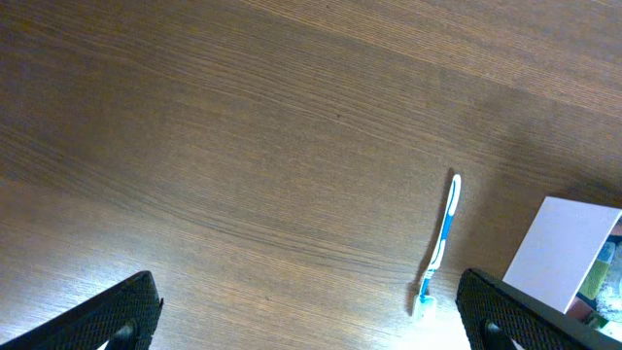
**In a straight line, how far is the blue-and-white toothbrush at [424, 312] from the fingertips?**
0.354 m

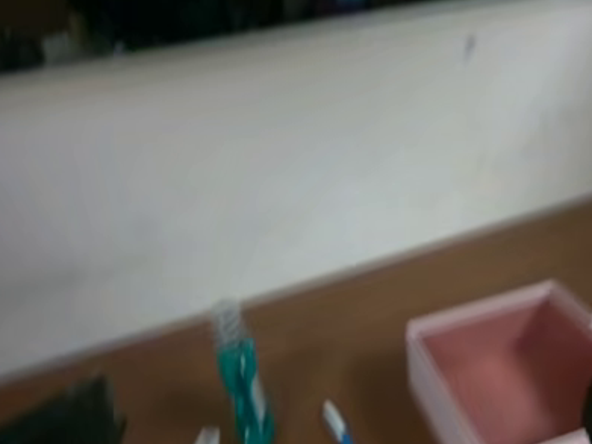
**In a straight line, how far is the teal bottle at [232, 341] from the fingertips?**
0.415 m

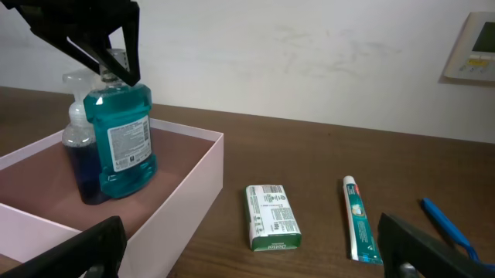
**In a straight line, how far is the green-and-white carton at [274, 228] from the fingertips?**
0.200 m

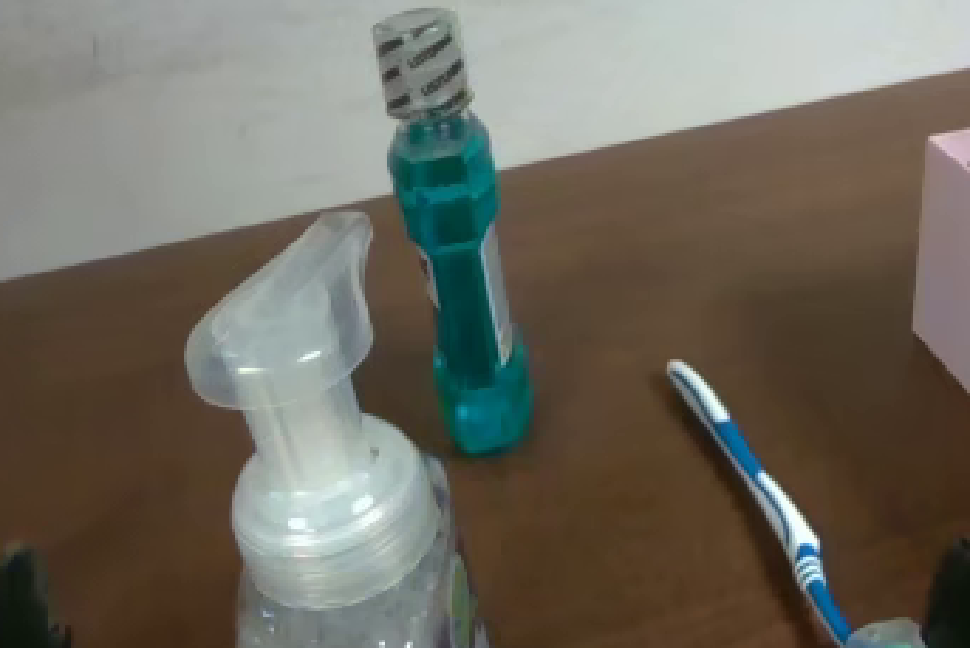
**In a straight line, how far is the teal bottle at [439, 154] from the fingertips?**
0.242 m

